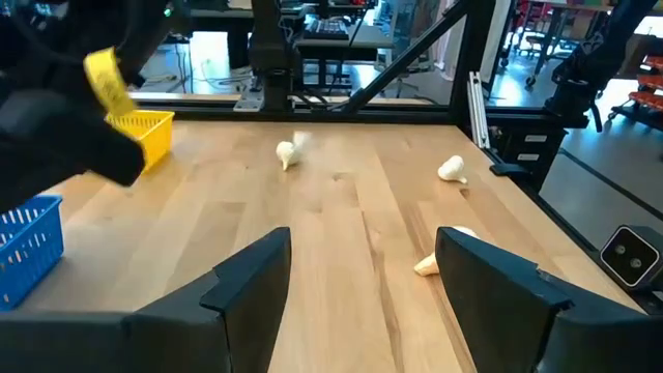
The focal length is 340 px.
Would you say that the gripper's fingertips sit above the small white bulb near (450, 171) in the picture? No.
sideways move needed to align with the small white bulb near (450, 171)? Right by 15.2cm.
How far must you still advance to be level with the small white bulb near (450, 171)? Approximately 35.7cm.
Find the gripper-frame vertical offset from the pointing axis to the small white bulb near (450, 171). Down by 8.1cm.
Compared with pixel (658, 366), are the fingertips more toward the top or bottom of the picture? Top.
